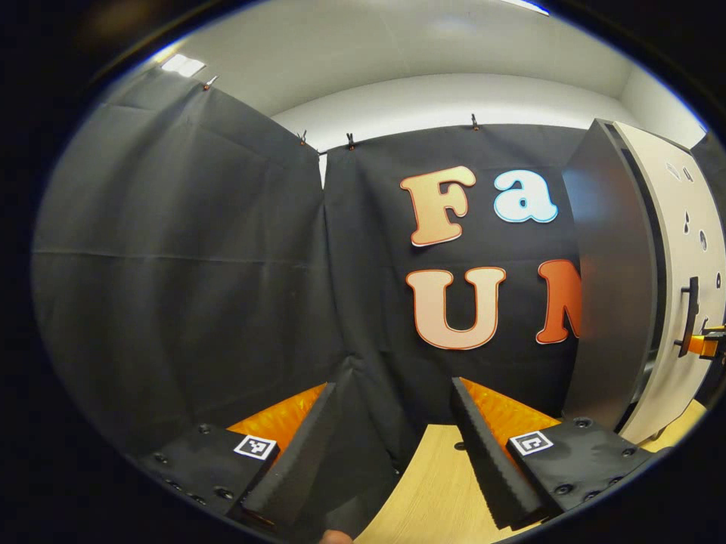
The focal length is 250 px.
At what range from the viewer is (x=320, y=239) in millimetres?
944

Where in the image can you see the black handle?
(691, 311)

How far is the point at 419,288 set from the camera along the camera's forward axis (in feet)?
2.797

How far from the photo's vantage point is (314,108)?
1297mm

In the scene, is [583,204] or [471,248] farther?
[471,248]

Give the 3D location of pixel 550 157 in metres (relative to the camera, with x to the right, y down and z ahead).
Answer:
(0.709, -0.517, 0.623)

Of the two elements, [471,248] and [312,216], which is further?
[312,216]

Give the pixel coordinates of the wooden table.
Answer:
(429, 492)

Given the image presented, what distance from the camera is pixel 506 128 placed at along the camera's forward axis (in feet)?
2.358

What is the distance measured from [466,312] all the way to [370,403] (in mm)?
565

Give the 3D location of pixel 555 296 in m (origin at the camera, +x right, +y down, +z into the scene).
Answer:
(0.624, 0.092, 0.603)

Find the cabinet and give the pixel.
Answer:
(608,279)

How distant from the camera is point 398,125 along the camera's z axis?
0.970 meters

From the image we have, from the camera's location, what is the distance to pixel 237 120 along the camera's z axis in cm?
53.4

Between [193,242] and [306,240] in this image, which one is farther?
[306,240]

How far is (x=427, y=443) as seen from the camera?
622mm

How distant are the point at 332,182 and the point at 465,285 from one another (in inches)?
29.49

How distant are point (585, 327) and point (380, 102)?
1.520m

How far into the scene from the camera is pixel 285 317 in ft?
2.244

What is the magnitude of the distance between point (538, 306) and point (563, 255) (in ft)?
0.724
